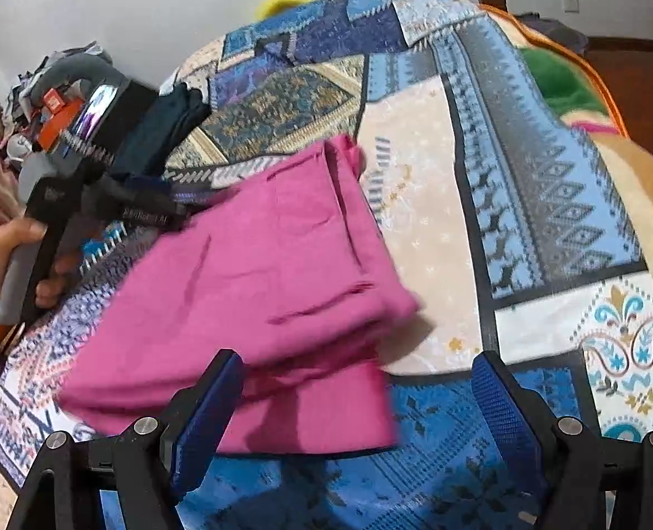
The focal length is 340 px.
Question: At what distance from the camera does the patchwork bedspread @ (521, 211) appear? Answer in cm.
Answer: ~15.8 cm

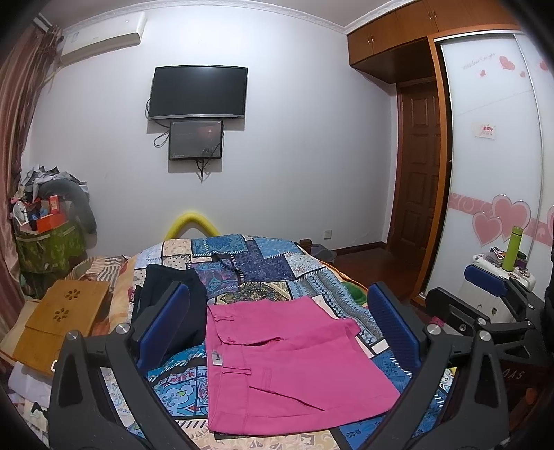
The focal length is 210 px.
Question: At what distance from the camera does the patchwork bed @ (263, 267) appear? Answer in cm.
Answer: ~84.4 cm

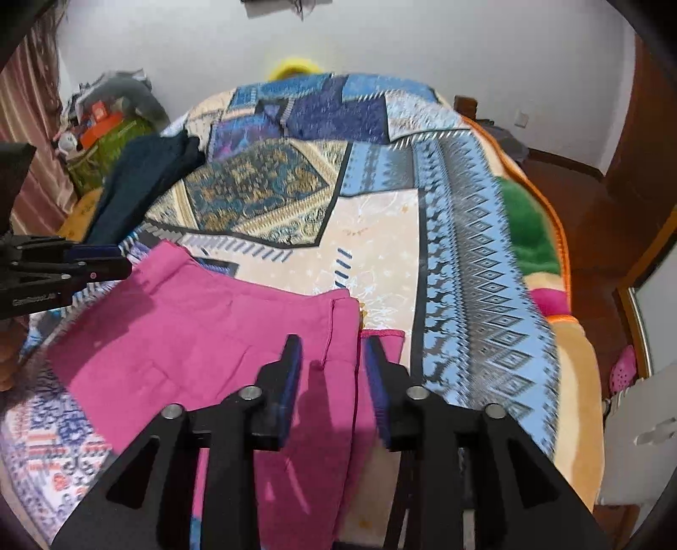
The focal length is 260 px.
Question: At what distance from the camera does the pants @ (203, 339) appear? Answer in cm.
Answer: ~17.0 cm

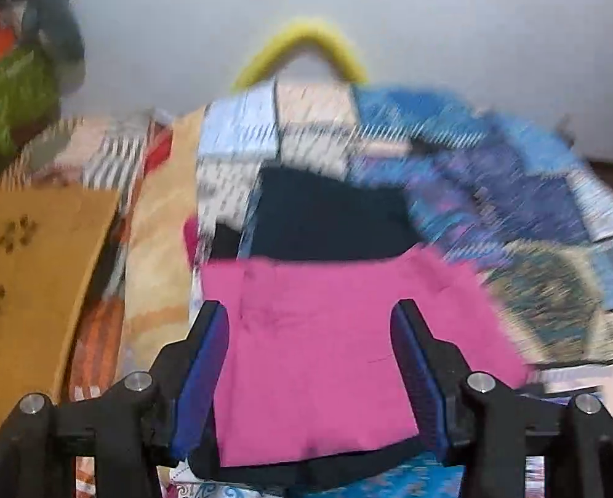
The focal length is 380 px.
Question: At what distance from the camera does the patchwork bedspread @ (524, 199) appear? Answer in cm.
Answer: ~54.8 cm

